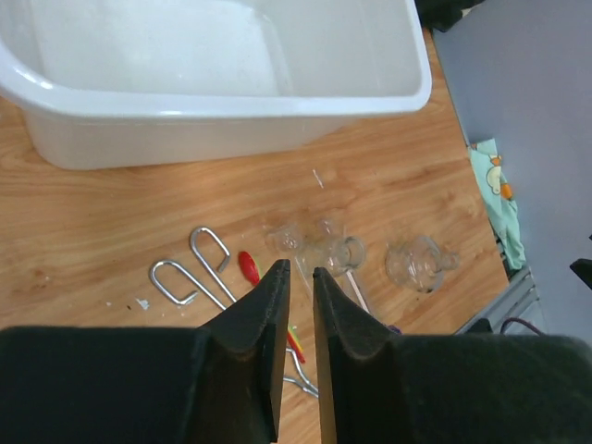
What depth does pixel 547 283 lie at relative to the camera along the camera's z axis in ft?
2.440

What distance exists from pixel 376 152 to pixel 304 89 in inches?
6.16

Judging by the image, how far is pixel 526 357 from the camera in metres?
0.033

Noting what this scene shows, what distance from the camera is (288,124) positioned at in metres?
0.299

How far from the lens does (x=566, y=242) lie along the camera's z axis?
0.694 m

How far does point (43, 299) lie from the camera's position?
28.6cm

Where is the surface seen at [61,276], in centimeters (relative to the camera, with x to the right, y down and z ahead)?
(-19.9, 4.2, 29.6)

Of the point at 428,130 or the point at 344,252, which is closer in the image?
the point at 344,252

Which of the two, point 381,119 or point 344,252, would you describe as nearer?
point 344,252

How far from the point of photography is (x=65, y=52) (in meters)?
0.320

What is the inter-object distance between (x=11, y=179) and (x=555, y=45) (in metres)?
0.792

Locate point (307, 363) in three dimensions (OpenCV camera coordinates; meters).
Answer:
(0.007, 0.159, 0.415)

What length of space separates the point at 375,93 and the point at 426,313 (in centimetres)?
34.4

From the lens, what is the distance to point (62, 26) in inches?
12.67

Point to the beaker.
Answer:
(347, 252)

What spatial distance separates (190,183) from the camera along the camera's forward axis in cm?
37.0

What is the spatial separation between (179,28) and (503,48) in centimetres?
59.6

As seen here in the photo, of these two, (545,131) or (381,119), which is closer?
(381,119)

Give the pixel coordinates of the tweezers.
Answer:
[188, 276]

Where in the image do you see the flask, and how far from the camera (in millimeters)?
(417, 263), 477 millimeters
